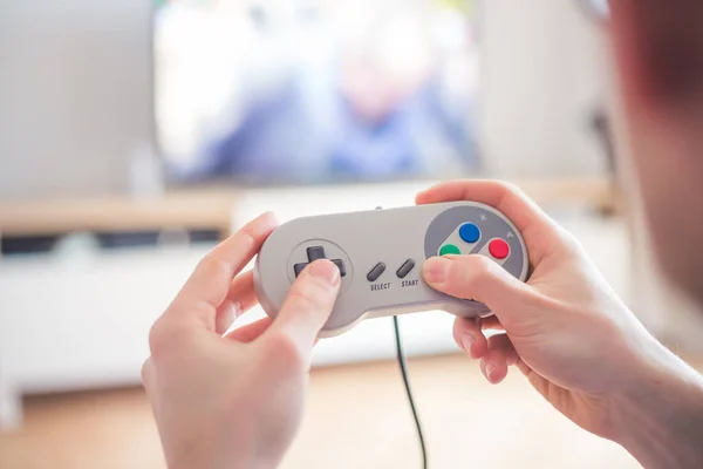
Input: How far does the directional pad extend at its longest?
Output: Approx. 0.025 m.
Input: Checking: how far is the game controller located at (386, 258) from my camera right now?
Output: Approx. 0.542 m.
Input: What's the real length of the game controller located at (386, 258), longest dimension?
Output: Approx. 0.144 m.
